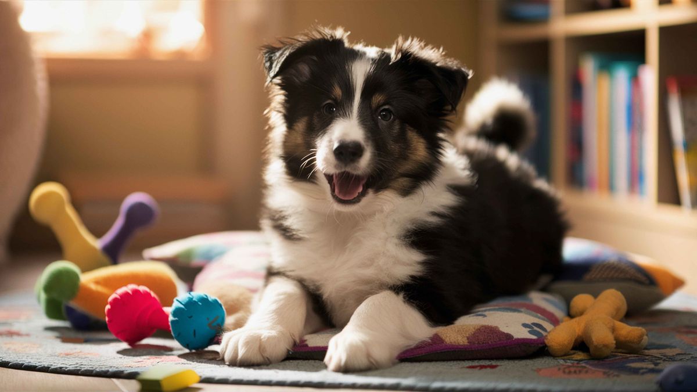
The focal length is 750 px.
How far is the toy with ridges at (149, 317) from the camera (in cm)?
195.9
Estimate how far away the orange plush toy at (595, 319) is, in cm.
190.1
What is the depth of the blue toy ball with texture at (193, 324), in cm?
192.3
